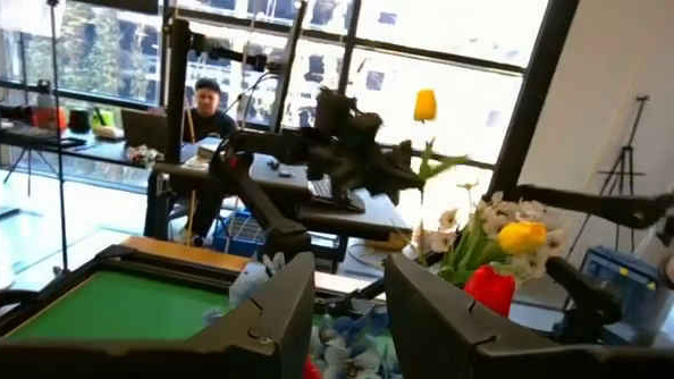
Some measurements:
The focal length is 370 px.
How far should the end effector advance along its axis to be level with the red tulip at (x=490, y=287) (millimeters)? ~98mm
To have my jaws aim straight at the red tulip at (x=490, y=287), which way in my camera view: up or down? Down
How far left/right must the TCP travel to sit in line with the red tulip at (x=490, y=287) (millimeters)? 98mm to the right
